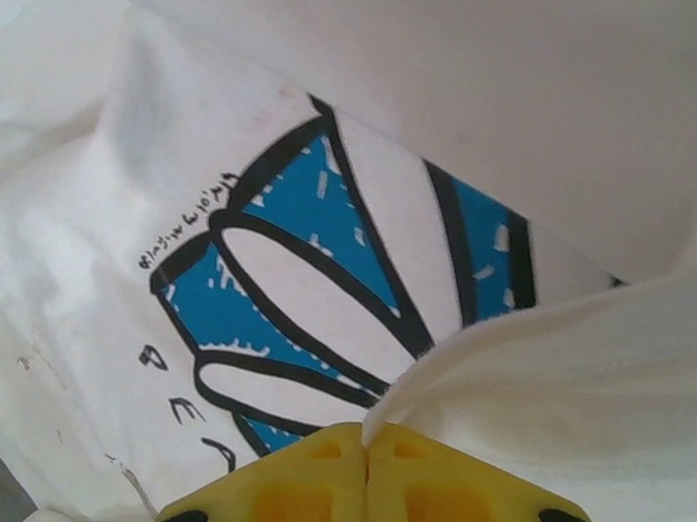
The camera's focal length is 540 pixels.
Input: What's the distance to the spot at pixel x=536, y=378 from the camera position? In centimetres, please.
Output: about 13.2 centimetres
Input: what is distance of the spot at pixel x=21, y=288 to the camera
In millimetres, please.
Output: about 293 millimetres
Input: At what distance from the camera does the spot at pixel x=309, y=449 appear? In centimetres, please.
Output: about 8.1 centimetres
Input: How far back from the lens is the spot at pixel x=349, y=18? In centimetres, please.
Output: about 13.4 centimetres
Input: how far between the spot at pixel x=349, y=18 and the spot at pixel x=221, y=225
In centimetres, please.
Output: about 8.8 centimetres
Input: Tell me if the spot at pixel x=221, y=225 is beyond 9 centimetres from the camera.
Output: yes
